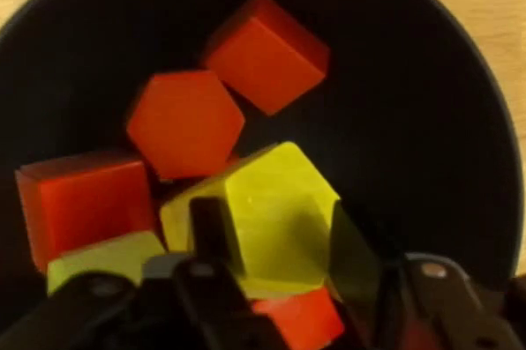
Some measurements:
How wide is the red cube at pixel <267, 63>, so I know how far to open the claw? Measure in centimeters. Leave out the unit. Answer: 3.5
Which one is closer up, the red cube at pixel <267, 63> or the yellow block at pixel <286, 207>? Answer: yellow block
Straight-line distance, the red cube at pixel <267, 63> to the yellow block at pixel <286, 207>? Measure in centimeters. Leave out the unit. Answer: 6.0
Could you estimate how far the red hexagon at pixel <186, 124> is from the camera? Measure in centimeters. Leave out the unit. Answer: 21.1
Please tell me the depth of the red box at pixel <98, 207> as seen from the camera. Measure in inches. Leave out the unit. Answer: 7.8
